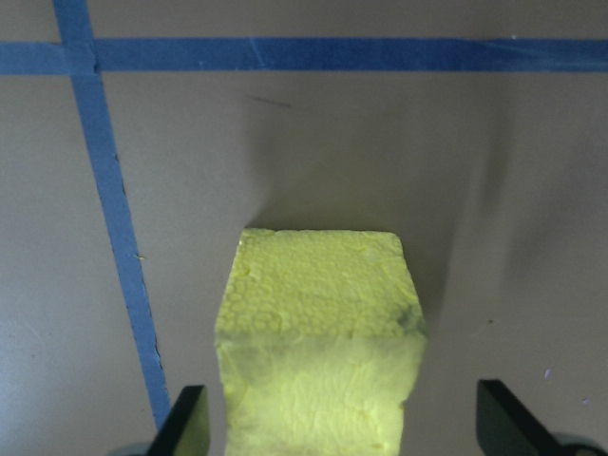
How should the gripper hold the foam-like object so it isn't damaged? Grip it gently by its sides.
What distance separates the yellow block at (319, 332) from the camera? approximately 12.0 centimetres
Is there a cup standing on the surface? No, there isn't.
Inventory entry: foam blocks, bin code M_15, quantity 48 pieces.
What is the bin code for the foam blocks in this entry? The bin code is M_15.
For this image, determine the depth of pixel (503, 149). approximately 15.3 centimetres
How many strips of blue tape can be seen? There are two strips of blue tape.
